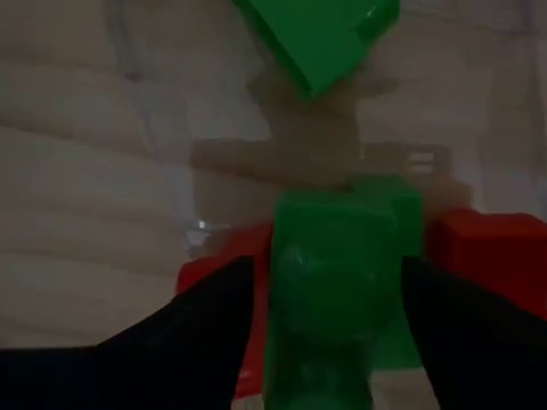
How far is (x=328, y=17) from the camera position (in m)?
0.105

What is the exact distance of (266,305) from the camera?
118 mm

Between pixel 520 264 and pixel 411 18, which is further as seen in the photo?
pixel 411 18

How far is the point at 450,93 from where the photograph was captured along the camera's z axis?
136mm

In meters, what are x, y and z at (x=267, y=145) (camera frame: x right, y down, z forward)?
(-0.002, -0.024, 0.148)

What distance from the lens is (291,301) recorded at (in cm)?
10.4

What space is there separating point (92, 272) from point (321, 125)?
12.0 cm

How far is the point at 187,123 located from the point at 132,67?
0.095 feet

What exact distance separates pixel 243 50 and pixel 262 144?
35mm

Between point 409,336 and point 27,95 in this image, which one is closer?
point 409,336

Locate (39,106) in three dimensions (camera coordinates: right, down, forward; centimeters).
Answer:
(-9.4, -3.9, 15.3)

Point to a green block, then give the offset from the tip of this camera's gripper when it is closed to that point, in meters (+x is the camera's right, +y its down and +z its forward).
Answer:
(343, 262), offset (0.002, -0.003, -0.008)

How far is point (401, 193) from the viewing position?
0.118 meters

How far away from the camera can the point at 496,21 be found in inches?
5.04

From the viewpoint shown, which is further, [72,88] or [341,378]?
[72,88]

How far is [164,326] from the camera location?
65mm

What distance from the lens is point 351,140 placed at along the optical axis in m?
0.144

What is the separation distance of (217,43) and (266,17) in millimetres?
42
